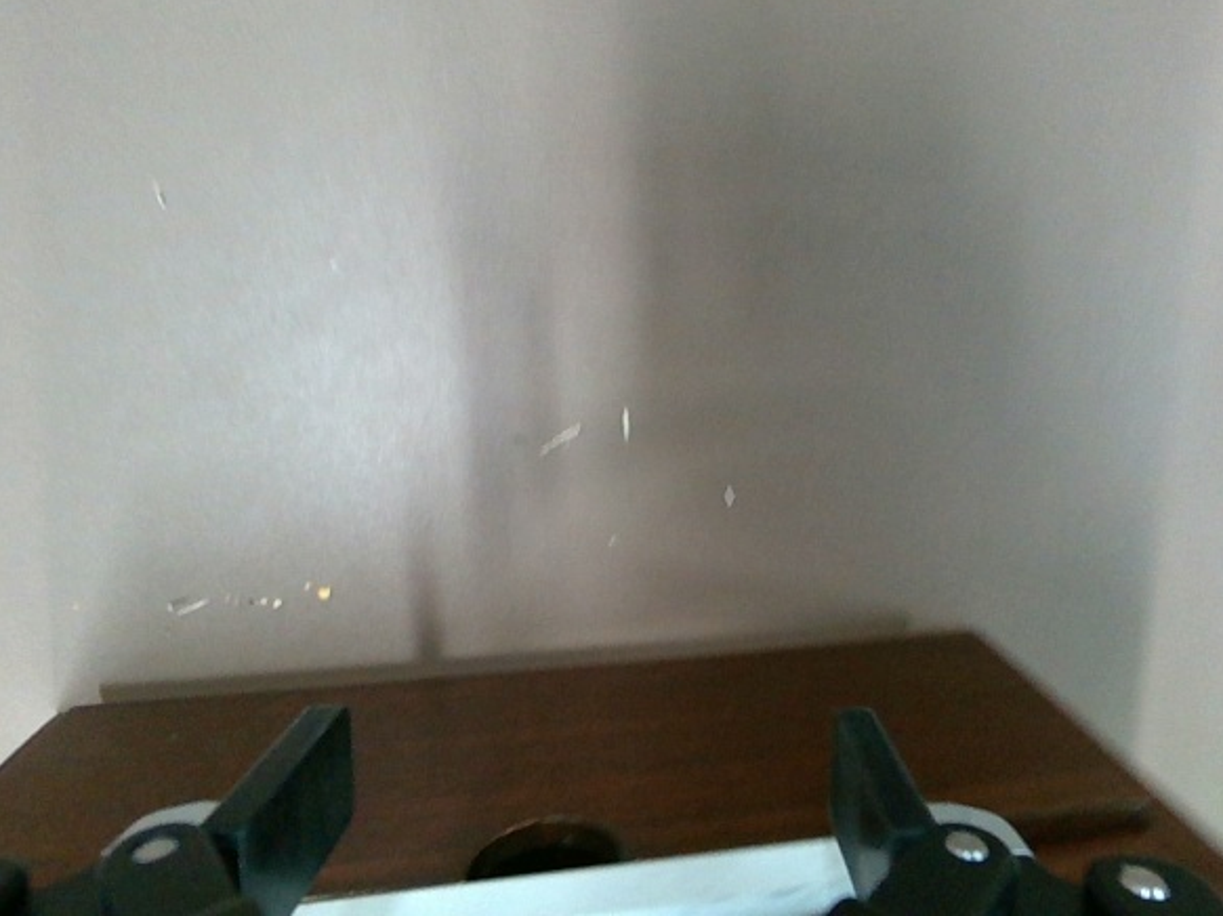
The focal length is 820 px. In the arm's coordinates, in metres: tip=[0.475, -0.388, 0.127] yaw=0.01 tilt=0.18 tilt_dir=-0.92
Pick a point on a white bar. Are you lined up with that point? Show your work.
White bar: pixel (656, 887)
Going straight down, the gripper lands at: (573, 508)
Offset right in the image ≈ 0.011 m
Offset up in the image ≈ -0.026 m
Image right, in the arm's axes = (cos(yaw), sin(yaw)) = (cos(0.01), sin(0.01)) = (1.000, 0.010)
Image up, in the arm's axes = (-sin(yaw), cos(yaw)) = (-0.010, 1.000)
Move = offset right × image right + offset up × image up = 0.011 × (1.000, 0.010) + (-0.026) × (-0.010, 1.000) = (0.011, -0.026) m
Target = tip + move = (0.475, -0.388) + (0.011, -0.026) = (0.486, -0.414) m
Distance to move = √(0.011² + (-0.026)²) = 0.028 m
Lined up (within 0.02 m)? 0.028 ≥ 0.02, so no
